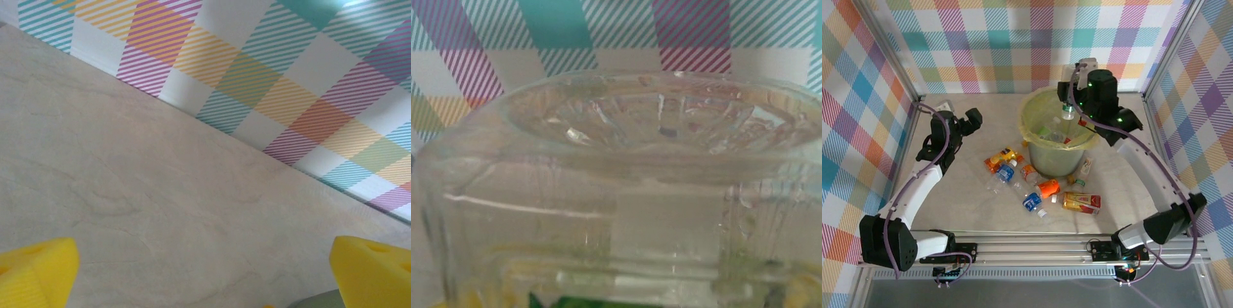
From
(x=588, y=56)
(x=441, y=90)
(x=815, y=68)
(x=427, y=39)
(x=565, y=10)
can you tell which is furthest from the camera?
(x=441, y=90)

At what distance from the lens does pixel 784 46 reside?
0.410 m

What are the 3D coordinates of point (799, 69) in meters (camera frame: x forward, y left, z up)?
(0.424, -0.209, 0.097)

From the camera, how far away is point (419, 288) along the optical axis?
601 millimetres

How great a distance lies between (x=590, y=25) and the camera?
1.568ft

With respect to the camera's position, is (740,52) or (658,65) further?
(658,65)

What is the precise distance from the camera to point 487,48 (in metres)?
0.563

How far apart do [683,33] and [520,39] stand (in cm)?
22.7

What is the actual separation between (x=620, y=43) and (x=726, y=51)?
13.2 cm

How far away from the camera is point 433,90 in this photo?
0.673 metres

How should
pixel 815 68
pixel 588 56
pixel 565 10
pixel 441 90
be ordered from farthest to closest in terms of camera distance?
pixel 441 90 → pixel 588 56 → pixel 565 10 → pixel 815 68

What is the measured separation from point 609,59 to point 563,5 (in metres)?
0.086

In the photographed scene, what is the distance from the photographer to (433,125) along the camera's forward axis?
0.749 metres

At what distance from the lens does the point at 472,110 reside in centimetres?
67.6

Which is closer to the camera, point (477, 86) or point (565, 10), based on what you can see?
point (565, 10)

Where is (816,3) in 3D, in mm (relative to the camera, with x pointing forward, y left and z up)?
(368, -201, 152)

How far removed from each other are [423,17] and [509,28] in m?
0.138

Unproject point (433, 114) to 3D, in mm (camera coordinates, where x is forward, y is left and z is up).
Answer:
(722, 330, 73)

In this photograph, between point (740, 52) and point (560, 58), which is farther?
point (560, 58)

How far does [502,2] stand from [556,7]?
0.247 feet

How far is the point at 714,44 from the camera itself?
43.8cm

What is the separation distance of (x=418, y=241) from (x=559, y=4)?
1.529 feet

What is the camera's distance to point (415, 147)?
2.716 feet
